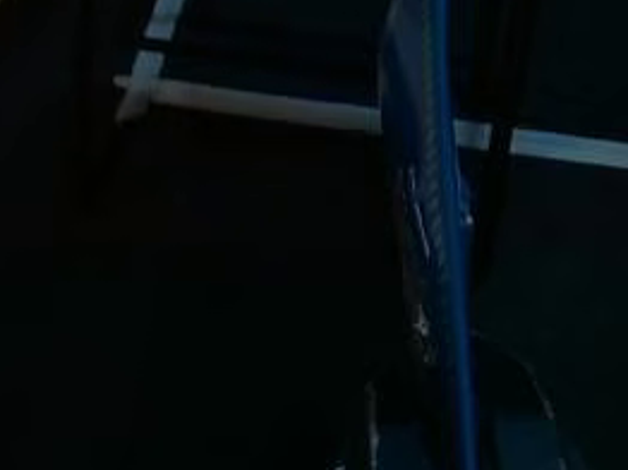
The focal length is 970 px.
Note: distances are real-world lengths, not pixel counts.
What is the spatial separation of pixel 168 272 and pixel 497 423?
847 millimetres

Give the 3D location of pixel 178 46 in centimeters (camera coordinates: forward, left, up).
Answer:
(106.0, 14.5, 20.2)

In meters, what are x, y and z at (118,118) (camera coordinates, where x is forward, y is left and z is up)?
(1.018, 0.200, 0.120)

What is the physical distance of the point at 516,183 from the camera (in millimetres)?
988

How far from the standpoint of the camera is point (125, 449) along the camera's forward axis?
0.812 metres

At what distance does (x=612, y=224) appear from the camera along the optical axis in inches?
37.56

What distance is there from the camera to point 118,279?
905mm

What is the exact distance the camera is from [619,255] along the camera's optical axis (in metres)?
0.932

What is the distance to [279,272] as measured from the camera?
2.998ft

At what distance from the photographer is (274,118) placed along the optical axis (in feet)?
3.367

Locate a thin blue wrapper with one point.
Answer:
[427,188]

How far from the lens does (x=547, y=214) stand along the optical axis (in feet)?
3.147
